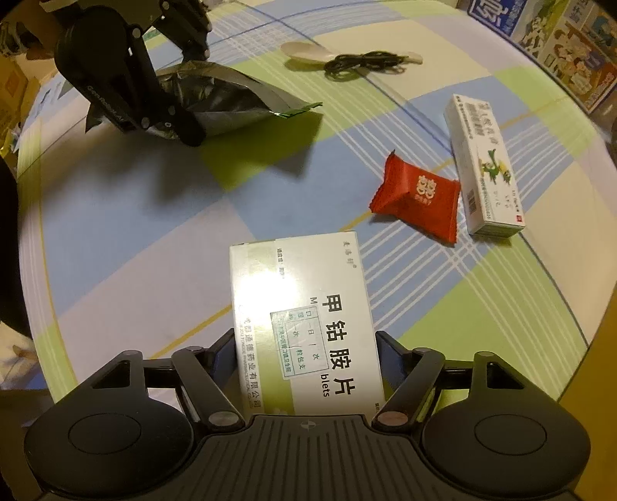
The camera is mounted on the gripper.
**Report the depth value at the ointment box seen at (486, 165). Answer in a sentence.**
In camera coordinates, the ointment box seen at (486, 165) has a depth of 17.0 centimeters.

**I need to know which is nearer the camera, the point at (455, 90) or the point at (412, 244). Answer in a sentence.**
Between the point at (455, 90) and the point at (412, 244), the one that comes first in depth is the point at (412, 244).

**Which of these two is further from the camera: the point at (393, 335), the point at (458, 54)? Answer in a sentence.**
Looking at the point at (393, 335) and the point at (458, 54), the one further back is the point at (458, 54).

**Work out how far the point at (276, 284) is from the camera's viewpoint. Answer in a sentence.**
The point at (276, 284) has a depth from the camera of 12.5 centimeters.

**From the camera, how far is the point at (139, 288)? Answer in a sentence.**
In camera coordinates, the point at (139, 288) has a depth of 16.8 centimeters.

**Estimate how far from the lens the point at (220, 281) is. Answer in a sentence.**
The point at (220, 281) sits 17.0 centimeters from the camera.

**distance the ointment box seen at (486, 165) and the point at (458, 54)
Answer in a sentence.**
A string stretched from the ointment box seen at (486, 165) to the point at (458, 54) would measure 22.1 centimeters.

